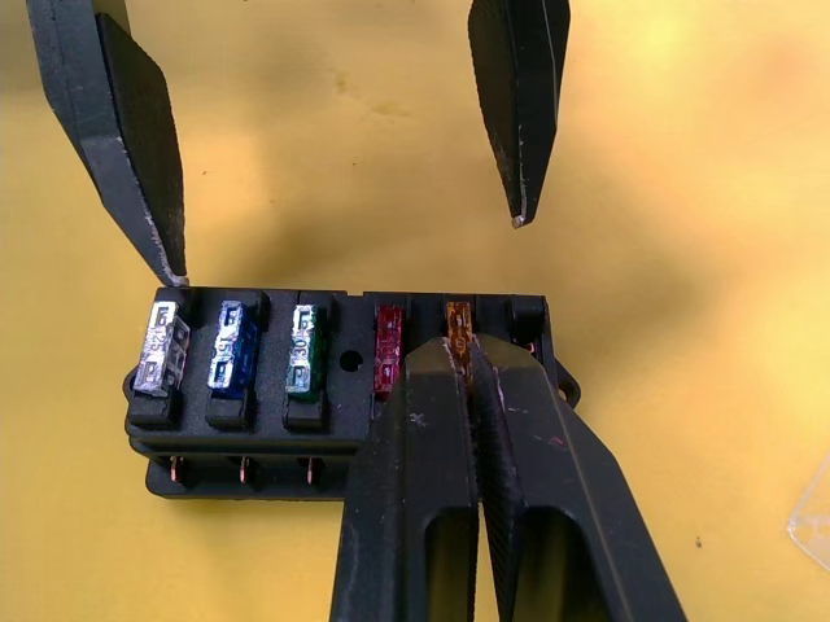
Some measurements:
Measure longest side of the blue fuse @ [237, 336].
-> 21 mm
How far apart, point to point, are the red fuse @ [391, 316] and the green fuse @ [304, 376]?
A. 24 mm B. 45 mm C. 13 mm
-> A. 24 mm
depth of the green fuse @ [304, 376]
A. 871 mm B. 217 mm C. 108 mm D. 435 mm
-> C. 108 mm
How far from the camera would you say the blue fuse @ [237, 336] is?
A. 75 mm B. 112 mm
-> B. 112 mm
